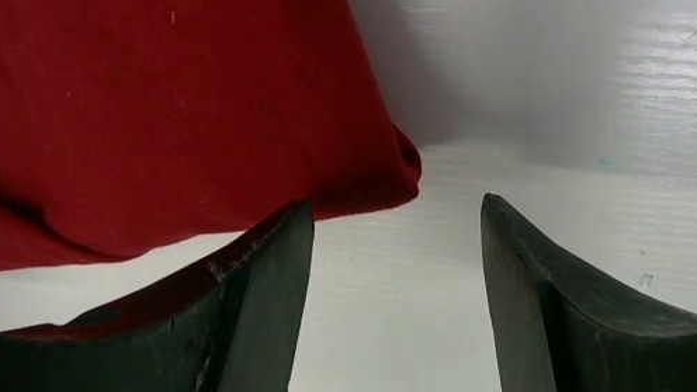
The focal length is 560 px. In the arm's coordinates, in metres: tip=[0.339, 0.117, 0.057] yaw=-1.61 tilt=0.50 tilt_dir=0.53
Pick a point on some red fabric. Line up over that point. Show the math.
Red fabric: pixel (167, 77)
Going straight down, the gripper lands at: (407, 190)
Gap right in the picture ~ -0.068 m
Gap up in the picture ~ 0.029 m
Picture right, in the arm's axes = (cos(yaw), sin(yaw)) = (cos(-1.61), sin(-1.61)) = (-0.039, -0.999)
Picture up, in the arm's axes = (-sin(yaw), cos(yaw)) = (0.999, -0.039)
Move = gap right * picture right + gap up * picture up = -0.068 * (-0.039, -0.999) + 0.029 * (0.999, -0.039) = (0.032, 0.067) m
Target = tip + move = (0.339, 0.117) + (0.032, 0.067) = (0.371, 0.184) m
Distance to move = sqrt(0.032**2 + 0.067**2) = 0.074 m
Lined up to begin with (within 0.02 m)? 0.074 >= 0.02, so no
